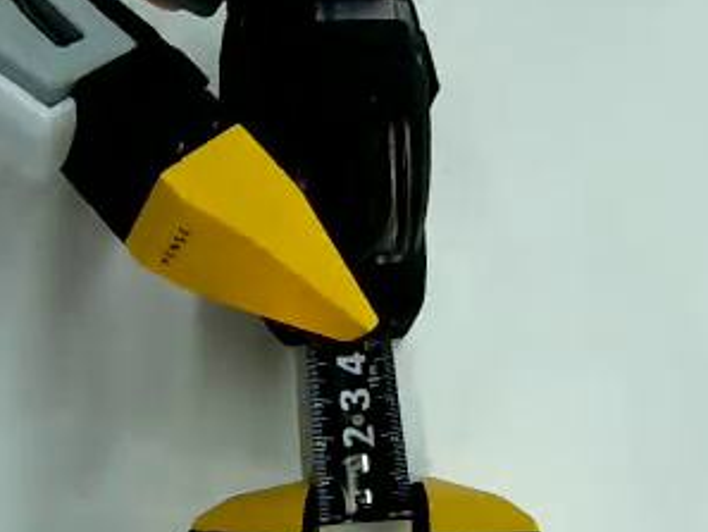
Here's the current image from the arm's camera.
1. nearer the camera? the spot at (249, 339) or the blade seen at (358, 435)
The blade seen at (358, 435)
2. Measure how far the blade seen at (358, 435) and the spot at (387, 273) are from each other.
4.1 centimetres
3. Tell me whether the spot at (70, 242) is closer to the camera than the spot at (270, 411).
No
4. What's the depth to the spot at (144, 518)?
12.7 centimetres
